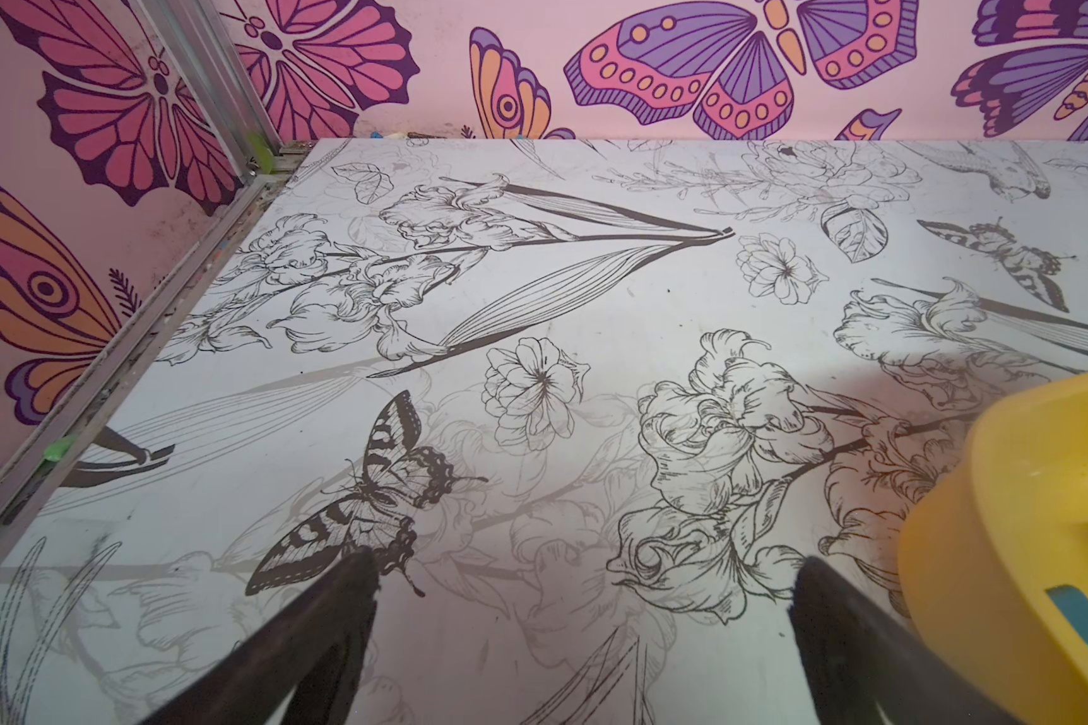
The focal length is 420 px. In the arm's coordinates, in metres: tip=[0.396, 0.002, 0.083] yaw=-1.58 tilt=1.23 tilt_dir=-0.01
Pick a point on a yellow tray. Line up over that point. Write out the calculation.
Yellow tray: pixel (1075, 497)
Where the gripper would land: (592, 651)
Offset right in the image ≈ 0.208 m
Offset up in the image ≈ 0.050 m
Image right, in the arm's axes = (cos(yaw), sin(yaw)) = (cos(-1.58), sin(-1.58)) = (-0.009, -1.000)
Image up, in the arm's axes = (-sin(yaw), cos(yaw)) = (1.000, -0.009)
Move = offset right × image right + offset up × image up = 0.208 × (-0.009, -1.000) + 0.050 × (1.000, -0.009) = (0.048, -0.208) m
Target = tip + move = (0.396, 0.002) + (0.048, -0.208) = (0.444, -0.206) m
Length of the move = √(0.048² + (-0.208)²) = 0.213 m
Already lined up (within 0.02 m)? 0.213 ≥ 0.02, so no
